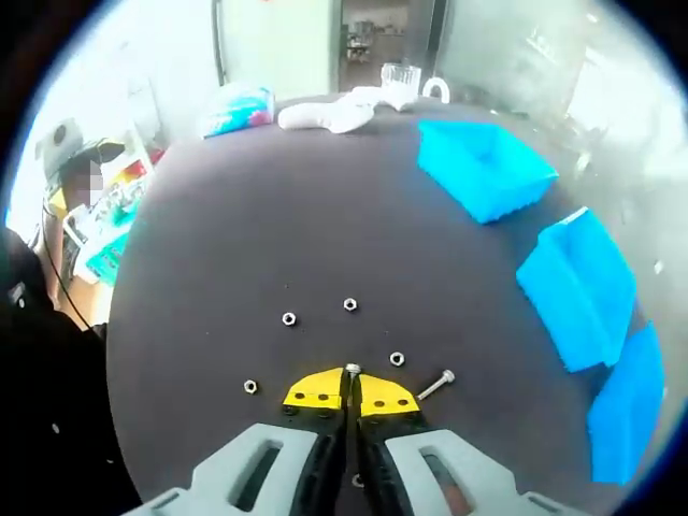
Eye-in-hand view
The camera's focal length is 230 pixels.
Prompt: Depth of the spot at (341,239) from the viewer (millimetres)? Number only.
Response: 172

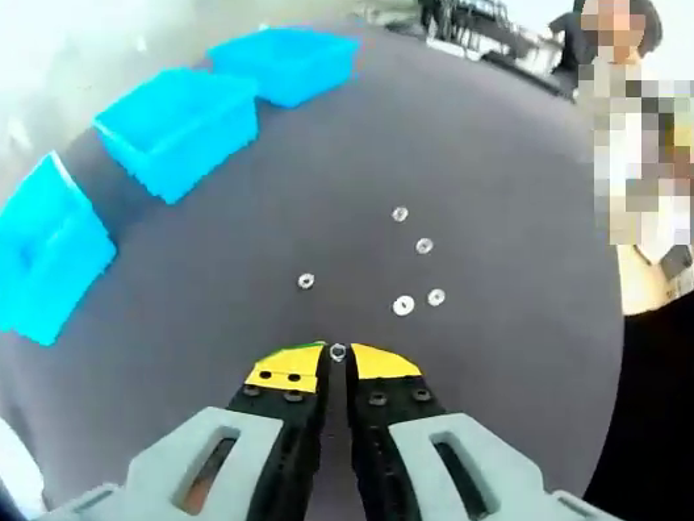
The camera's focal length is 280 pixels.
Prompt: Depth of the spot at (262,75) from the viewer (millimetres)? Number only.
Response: 240

